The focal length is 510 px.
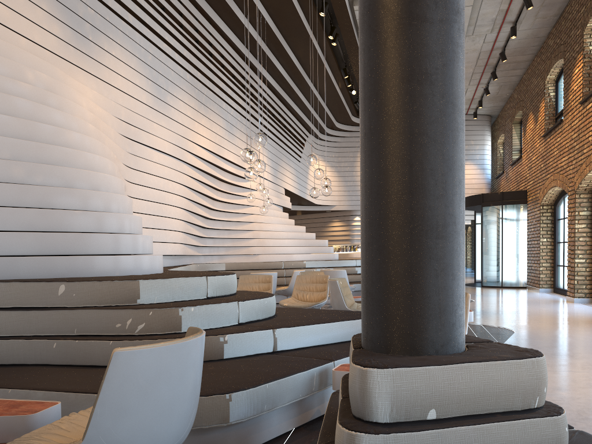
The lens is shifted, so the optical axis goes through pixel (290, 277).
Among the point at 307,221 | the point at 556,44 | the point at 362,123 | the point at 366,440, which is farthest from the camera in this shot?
the point at 307,221

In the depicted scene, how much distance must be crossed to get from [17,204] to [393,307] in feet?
10.5

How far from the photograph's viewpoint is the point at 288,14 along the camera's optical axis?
9.98m

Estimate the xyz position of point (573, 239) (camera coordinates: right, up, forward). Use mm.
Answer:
(5699, 765, 10238)

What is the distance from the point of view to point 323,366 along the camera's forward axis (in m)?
3.20

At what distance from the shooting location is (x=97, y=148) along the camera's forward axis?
4.75 metres

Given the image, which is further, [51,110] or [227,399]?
[51,110]

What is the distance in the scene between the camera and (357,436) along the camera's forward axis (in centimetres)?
151

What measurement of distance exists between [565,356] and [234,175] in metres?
7.25

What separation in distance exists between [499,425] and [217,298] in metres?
2.66

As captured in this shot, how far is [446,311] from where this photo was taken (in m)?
1.73

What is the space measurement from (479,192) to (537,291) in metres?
6.90

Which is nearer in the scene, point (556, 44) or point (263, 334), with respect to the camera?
point (263, 334)

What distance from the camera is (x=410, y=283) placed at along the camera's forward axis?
5.64 feet

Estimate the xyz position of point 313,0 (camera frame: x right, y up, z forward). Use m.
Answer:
(0.45, 5.43, 10.02)

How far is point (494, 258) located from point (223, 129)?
9264 mm

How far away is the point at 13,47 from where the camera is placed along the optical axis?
14.2ft

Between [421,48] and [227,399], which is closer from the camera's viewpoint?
[421,48]

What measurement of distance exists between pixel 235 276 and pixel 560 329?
16.1ft

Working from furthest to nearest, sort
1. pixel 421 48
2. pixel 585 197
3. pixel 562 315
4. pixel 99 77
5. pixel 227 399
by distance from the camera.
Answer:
pixel 585 197 → pixel 562 315 → pixel 99 77 → pixel 227 399 → pixel 421 48

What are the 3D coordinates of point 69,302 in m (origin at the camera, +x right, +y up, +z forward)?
(-1.44, -0.17, 3.33)

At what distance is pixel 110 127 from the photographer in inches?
229

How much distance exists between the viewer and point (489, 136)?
1904cm
